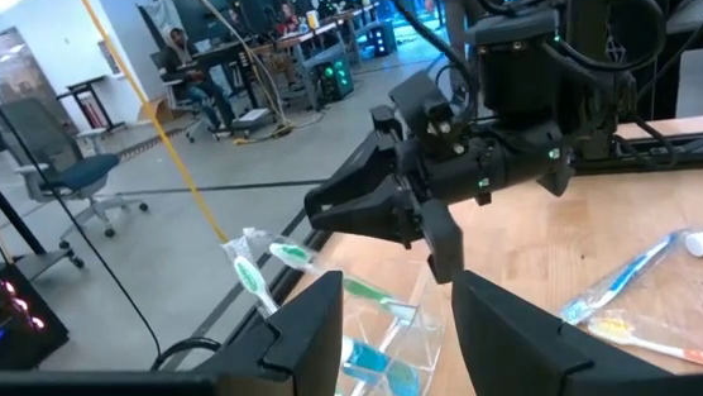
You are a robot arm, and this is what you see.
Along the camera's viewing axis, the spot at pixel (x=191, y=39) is 415 cm out.
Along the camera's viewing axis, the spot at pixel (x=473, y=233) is 53 cm out.
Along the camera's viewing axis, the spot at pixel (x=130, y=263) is 261 cm out.
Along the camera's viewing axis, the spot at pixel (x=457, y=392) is 33 cm out.
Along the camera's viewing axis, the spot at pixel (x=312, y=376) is 7 cm out.
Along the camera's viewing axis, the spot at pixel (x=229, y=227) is 270 cm out.
